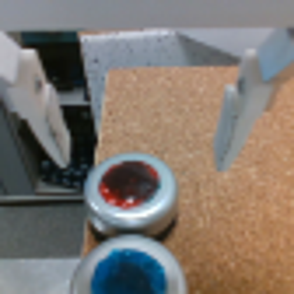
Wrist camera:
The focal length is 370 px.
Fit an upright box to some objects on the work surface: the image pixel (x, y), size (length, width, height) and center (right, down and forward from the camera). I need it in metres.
- silver blue-topped jar: [124, 194], [0.065, 0.062, 0.040], [-0.012, 0.041, 0.275] m

